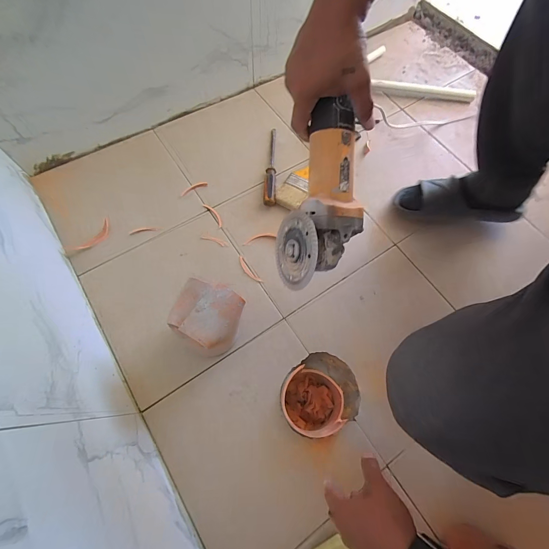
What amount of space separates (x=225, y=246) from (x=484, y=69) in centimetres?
90.8

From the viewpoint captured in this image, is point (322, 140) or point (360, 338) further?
point (360, 338)

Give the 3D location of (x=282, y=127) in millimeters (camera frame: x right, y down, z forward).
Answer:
(20, -381, 768)

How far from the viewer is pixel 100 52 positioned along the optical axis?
56.6 cm

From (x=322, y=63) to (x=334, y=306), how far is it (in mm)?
404

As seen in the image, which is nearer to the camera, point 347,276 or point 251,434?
point 251,434

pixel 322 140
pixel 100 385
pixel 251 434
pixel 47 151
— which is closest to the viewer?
pixel 322 140

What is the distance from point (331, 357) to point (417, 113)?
69.5cm

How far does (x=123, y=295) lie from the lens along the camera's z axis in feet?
1.910

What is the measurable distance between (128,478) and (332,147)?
47.7 centimetres

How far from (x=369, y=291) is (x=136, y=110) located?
66.5 centimetres

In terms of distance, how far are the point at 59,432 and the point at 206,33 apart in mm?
762

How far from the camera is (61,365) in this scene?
1.186ft

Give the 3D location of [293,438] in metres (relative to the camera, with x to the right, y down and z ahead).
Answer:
(0.033, 0.277, 0.501)

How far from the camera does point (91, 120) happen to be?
64.9 centimetres

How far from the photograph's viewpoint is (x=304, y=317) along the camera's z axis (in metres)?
0.582

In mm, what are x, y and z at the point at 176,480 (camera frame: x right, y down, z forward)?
(-154, 323, 465)

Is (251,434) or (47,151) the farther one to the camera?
(47,151)

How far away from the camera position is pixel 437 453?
0.260 meters

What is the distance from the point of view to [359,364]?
1.786 feet

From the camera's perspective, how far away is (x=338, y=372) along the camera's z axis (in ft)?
1.883

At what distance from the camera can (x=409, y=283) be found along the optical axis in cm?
61.7

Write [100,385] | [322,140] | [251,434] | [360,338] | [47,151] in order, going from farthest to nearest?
1. [47,151]
2. [360,338]
3. [251,434]
4. [100,385]
5. [322,140]
